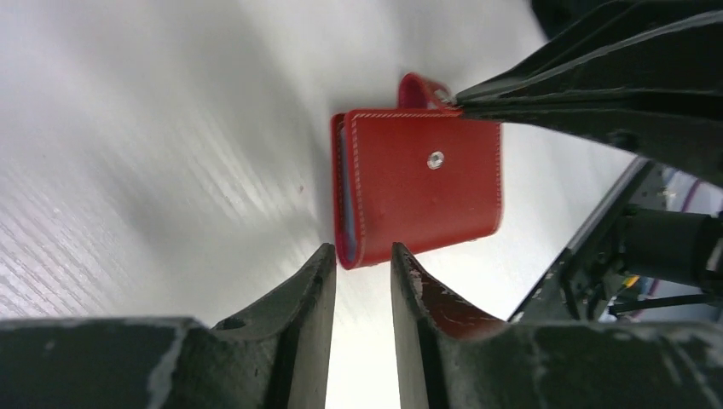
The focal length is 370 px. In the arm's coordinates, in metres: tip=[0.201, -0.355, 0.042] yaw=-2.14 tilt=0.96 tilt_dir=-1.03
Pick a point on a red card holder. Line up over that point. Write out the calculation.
Red card holder: at (415, 158)
Going straight down, the gripper lands at: (322, 239)
Error right in the picture ≈ 0.041 m
Error up in the picture ≈ 0.040 m
Picture right, in the arm's axes = (cos(yaw), sin(yaw)) = (cos(-2.14), sin(-2.14)) = (-0.539, -0.842)
Picture up, in the arm's axes = (-sin(yaw), cos(yaw)) = (0.842, -0.539)
Move = error right × picture right + error up × picture up = 0.041 × (-0.539, -0.842) + 0.040 × (0.842, -0.539) = (0.012, -0.056) m
New position = tip + move = (0.201, -0.355) + (0.012, -0.056) = (0.213, -0.411) m
Distance to move = √(0.012² + (-0.056)²) = 0.057 m
Already lined up (within 0.02 m)? 0.057 ≥ 0.02, so no
